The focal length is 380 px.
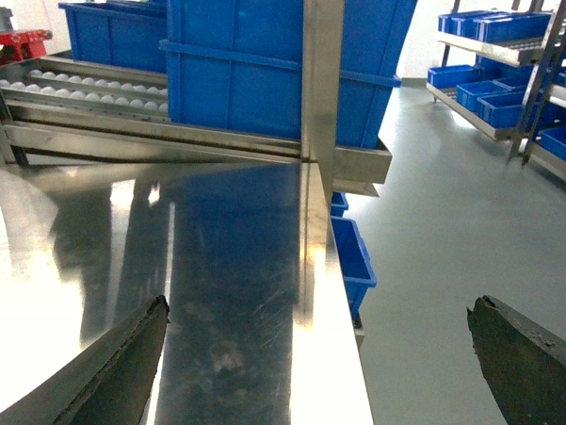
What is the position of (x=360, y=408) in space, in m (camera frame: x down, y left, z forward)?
(0.156, -0.061, 0.294)

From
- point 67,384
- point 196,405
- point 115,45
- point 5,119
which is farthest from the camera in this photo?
point 115,45

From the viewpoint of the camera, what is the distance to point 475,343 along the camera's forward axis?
3.82 inches

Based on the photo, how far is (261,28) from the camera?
72.1 cm

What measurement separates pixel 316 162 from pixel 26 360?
1.851 ft

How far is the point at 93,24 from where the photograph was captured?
1.13 metres

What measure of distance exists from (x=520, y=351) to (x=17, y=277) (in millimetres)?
508

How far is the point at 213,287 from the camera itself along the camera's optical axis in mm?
423

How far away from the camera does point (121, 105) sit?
0.94 m

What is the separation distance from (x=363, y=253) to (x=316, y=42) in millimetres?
731

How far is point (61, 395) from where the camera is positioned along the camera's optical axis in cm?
6.7

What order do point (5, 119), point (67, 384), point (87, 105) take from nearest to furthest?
point (67, 384)
point (5, 119)
point (87, 105)

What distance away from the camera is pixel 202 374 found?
32.2 centimetres

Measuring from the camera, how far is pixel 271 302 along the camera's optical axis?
1.320ft

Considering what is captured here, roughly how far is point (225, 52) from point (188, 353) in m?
0.59

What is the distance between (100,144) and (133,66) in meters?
0.56

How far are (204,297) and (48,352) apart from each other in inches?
5.98

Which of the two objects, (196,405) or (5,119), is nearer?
(196,405)

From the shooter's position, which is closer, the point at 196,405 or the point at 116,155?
the point at 196,405

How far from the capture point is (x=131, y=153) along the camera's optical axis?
760 millimetres

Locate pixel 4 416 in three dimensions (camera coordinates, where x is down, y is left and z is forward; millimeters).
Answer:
(34, 47, 62)

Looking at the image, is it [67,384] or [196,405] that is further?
[196,405]

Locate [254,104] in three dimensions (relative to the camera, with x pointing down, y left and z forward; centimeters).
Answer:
(-22.6, 5.9, 79.1)
